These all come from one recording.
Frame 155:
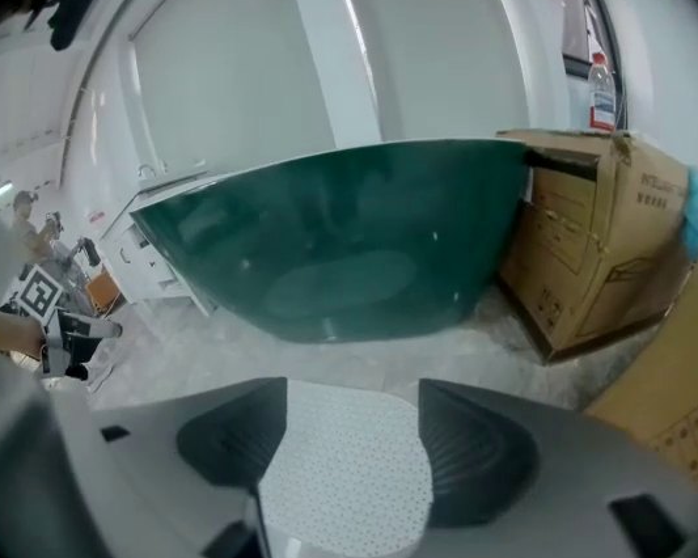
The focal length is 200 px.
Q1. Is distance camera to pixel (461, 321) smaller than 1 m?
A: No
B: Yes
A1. B: Yes

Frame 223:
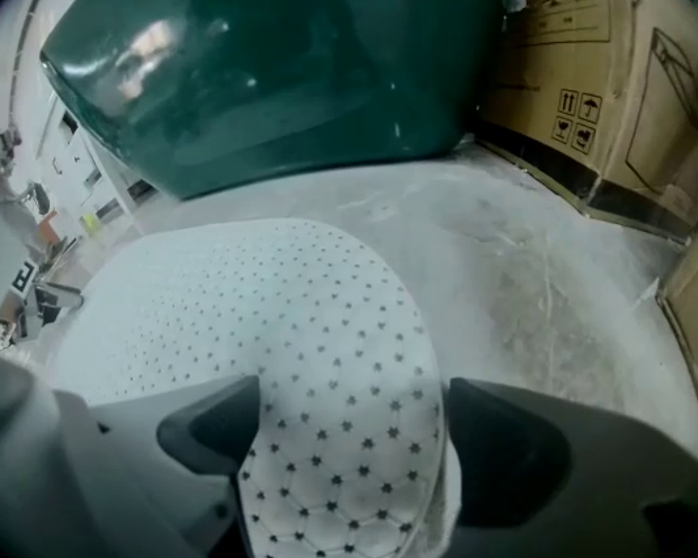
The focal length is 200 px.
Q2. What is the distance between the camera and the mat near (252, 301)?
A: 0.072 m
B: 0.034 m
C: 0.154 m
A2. C: 0.154 m

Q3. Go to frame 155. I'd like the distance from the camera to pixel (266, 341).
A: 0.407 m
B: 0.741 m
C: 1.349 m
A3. B: 0.741 m

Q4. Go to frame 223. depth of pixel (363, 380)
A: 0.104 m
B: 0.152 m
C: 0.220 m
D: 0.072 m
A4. A: 0.104 m

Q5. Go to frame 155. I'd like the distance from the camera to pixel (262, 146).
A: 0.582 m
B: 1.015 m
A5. B: 1.015 m

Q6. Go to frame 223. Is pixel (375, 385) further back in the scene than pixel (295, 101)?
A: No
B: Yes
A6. A: No

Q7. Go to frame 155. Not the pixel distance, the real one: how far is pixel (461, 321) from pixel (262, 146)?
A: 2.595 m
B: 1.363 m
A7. B: 1.363 m

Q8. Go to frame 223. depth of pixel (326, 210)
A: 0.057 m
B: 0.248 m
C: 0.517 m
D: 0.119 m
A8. B: 0.248 m

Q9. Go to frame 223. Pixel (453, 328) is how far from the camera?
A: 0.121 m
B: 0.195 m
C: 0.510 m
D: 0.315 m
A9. A: 0.121 m

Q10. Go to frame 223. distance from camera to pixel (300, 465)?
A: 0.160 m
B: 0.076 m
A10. B: 0.076 m

